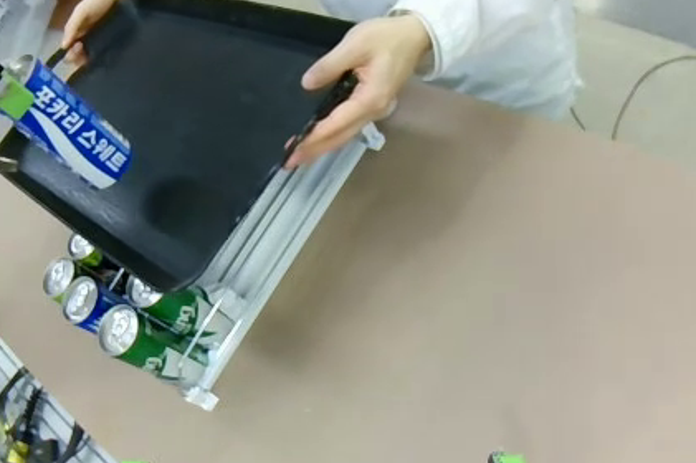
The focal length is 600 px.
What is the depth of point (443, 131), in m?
0.69
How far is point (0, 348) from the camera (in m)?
0.93
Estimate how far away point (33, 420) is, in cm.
80.7
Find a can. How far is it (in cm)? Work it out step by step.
Pixel: (129, 336)
Endpoints: (142, 368), (162, 329)
Size in pixels = sqrt((162 - 142)**2 + (368 - 329)**2) = 44 px
Real size ~ 4.5 cm
Depth = focal length * real size / size in pixels = 600 * 4.5 / 44 = 61.4 cm
